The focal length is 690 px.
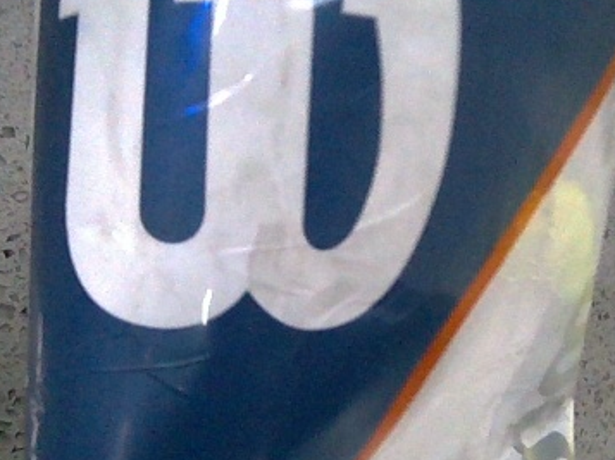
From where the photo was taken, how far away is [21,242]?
10.9 centimetres

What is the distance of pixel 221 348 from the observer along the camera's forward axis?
0.06m

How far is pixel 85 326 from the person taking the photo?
6.1 centimetres

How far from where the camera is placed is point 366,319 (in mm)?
65

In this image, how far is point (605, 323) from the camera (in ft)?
0.60

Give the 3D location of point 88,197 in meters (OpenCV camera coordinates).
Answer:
(-0.019, -0.003, 0.062)

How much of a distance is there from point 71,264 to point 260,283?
17 millimetres

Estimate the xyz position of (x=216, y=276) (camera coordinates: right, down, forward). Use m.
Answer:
(-0.008, 0.004, 0.061)

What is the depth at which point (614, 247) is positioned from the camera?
7.14 inches

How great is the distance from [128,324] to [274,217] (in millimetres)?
16

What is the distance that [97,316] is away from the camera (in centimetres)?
6.1

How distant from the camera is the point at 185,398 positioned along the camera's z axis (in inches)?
2.39

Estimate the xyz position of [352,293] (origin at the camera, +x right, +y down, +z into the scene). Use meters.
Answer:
(0.004, 0.006, 0.064)

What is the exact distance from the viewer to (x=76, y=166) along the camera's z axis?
62 mm
